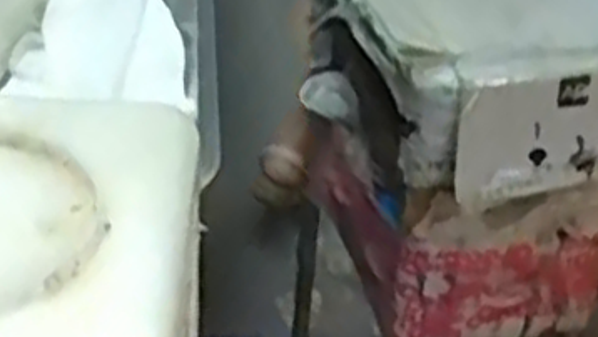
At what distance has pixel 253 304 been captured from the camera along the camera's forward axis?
5.502 ft

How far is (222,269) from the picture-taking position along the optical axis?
1.670 meters

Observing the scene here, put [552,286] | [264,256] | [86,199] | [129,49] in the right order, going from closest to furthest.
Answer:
[86,199] < [129,49] < [552,286] < [264,256]

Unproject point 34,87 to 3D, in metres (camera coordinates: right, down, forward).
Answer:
(-0.150, -0.046, 0.642)

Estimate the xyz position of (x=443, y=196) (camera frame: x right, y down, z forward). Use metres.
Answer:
(0.134, 0.025, 1.037)

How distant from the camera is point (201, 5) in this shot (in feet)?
2.426

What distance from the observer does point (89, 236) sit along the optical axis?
0.989 feet

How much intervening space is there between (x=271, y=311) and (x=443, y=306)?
1.877 feet

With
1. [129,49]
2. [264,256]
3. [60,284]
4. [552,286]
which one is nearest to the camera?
[60,284]

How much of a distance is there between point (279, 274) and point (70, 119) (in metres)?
1.329

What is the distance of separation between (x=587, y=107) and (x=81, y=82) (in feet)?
1.797

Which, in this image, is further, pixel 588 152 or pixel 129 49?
pixel 588 152

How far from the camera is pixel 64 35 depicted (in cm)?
66.6

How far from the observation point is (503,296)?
115.4 centimetres

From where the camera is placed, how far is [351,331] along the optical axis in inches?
67.08

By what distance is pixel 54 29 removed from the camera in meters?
0.670

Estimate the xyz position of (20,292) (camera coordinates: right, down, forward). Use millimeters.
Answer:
(-68, 30, 280)

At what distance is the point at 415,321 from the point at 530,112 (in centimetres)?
25.8

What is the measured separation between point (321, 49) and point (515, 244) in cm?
34.8

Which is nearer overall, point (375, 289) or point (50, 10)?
point (50, 10)

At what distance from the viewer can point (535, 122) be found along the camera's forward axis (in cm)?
102.3

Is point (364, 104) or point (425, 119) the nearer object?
point (425, 119)

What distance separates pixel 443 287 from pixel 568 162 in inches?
7.14
